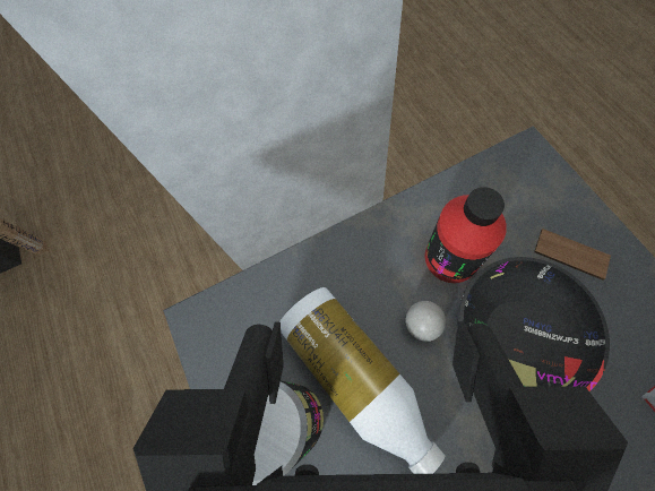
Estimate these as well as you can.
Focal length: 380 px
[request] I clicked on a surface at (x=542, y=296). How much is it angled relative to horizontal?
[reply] Around 31 degrees
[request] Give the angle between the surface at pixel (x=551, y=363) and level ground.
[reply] Around 27 degrees
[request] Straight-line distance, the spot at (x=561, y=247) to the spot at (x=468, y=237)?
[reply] Around 169 millimeters
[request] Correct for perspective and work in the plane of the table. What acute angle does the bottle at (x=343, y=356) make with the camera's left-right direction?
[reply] Around 51 degrees
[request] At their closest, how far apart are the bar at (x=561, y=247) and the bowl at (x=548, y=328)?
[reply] Around 36 millimeters
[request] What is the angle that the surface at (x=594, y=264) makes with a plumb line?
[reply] Around 90 degrees
